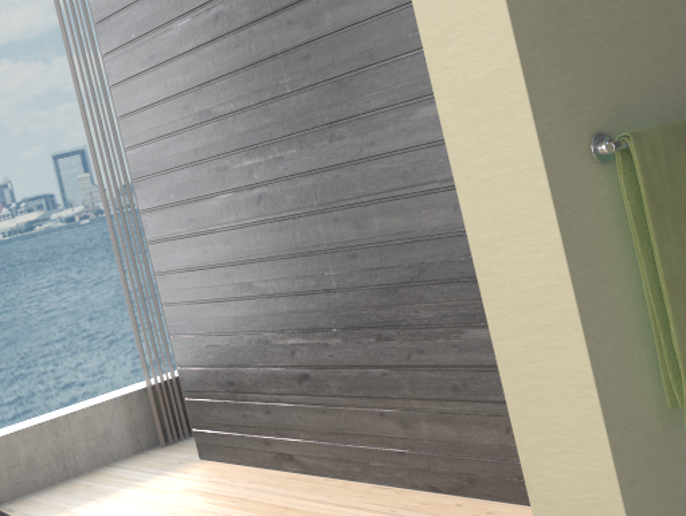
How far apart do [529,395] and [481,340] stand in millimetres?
1474

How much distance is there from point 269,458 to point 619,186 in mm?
2885

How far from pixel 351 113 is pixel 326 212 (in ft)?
1.21

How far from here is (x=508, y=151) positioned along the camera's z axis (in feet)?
5.49

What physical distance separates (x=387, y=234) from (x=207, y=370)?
141 cm

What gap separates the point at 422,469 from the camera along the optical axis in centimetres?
361

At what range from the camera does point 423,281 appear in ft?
11.1

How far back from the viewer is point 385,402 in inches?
145

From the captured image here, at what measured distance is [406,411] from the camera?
361cm

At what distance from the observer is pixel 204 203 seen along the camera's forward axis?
171 inches

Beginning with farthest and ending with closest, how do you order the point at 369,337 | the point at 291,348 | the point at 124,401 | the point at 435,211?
the point at 124,401
the point at 291,348
the point at 369,337
the point at 435,211

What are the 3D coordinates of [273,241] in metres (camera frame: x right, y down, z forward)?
(-0.23, -0.06, 4.00)

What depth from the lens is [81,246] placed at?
33.6 metres

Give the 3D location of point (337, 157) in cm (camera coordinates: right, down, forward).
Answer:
(-2, -30, 359)

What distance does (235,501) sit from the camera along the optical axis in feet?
13.4

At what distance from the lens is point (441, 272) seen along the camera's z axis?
10.9 ft

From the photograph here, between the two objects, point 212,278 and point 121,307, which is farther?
point 121,307

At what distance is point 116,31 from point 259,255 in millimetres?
1150

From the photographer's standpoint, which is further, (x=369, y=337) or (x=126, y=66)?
(x=126, y=66)

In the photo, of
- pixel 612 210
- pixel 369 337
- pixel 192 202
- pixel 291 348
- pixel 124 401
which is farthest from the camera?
pixel 124 401

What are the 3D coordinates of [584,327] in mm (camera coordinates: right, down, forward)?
(335, 96, 1643)

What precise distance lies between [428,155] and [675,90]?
1467 mm

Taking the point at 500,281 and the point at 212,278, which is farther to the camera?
the point at 212,278
